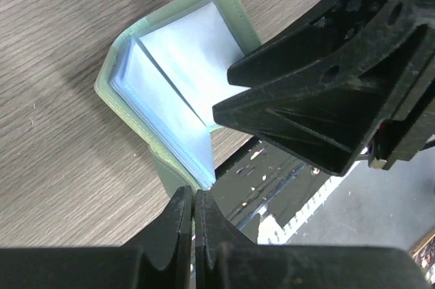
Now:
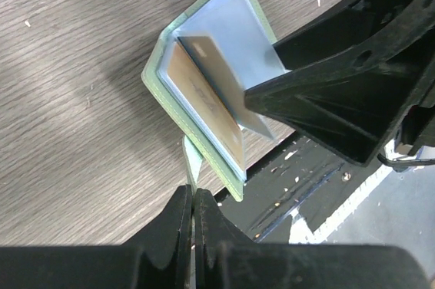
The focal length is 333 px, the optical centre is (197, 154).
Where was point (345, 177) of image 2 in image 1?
[314, 171]
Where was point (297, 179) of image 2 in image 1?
[264, 177]
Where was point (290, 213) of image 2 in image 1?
[258, 211]
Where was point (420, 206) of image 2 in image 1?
[391, 190]
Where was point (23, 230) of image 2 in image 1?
out of view
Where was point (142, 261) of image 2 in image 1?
on the gripper
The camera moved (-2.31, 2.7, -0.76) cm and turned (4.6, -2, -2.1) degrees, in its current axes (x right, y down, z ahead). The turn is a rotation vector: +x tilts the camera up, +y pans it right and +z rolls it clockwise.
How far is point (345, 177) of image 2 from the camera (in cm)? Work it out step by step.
In image 1: (314, 171)
Lens distortion: small
With the camera's turn undone = (314, 171) rotated by (-4.6, 2, 2.1) degrees = (327, 203)
Disparity in y = 203 - 177 = 26 px
Pixels from centre = 203 - 154 = 49 px
Depth = (focal length * move down - pixels from centre * move ahead) / disparity = (333 * 2.7 - 49 * (-0.76)) / 26 = (899.1 - (-37.24)) / 26 = 936.34 / 26 = 36.0 cm
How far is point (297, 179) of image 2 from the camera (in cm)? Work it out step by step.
In image 1: (264, 177)
Lens distortion: small
With the camera's turn undone = (264, 177) rotated by (-4.6, 2, 2.1) degrees = (275, 207)
Disparity in y = 207 - 179 = 28 px
Pixels from centre = 207 - 154 = 53 px
Depth = (focal length * move down - pixels from centre * move ahead) / disparity = (333 * 2.7 - 53 * (-0.76)) / 28 = (899.1 - (-40.28)) / 28 = 939.38 / 28 = 33.5 cm
